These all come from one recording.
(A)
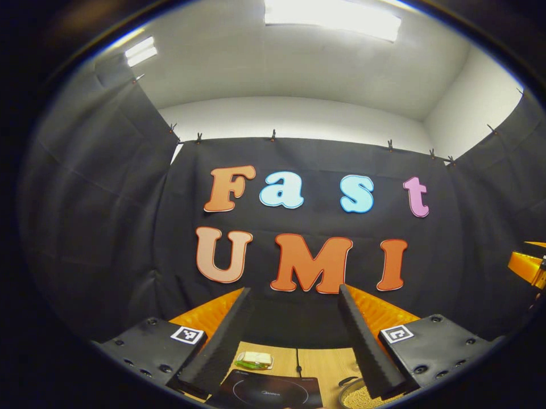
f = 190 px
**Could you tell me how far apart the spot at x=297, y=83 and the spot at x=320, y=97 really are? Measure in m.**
0.37

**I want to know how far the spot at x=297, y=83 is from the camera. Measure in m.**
1.74

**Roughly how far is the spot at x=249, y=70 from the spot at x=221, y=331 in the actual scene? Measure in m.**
2.43

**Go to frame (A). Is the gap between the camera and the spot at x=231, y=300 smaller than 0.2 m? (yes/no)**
yes

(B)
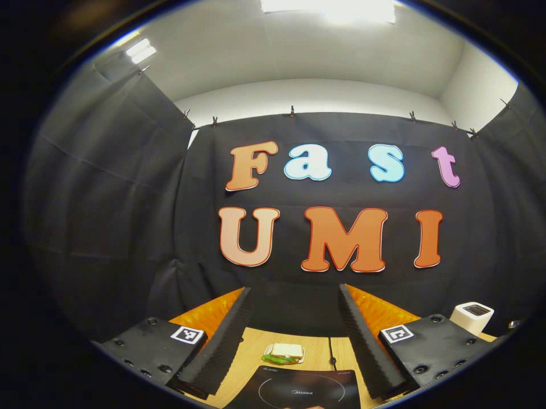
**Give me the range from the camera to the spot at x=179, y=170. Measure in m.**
0.99

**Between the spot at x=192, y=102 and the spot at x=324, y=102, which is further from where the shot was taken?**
spot at x=192, y=102

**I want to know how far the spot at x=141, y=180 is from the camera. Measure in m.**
0.70

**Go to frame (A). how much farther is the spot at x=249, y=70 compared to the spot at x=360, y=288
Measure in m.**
0.92

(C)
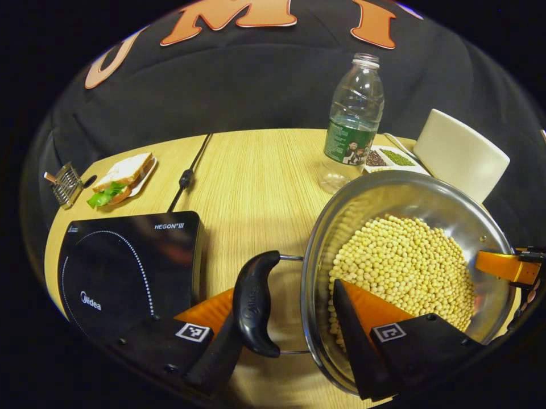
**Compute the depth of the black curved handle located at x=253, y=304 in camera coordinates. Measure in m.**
0.09

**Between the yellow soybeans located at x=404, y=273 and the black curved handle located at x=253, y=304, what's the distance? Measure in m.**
0.16

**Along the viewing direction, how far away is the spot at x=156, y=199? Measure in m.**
0.24

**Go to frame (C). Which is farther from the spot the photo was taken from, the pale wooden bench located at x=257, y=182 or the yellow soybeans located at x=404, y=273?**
pale wooden bench

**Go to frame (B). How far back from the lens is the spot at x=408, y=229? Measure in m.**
0.59

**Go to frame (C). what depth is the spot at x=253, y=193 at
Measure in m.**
0.25

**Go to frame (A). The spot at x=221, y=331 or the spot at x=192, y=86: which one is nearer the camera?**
spot at x=221, y=331

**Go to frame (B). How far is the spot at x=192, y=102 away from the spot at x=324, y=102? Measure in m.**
1.88

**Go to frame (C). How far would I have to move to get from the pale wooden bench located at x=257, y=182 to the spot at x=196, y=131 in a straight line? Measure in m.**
0.35

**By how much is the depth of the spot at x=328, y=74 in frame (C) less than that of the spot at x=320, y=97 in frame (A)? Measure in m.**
1.56

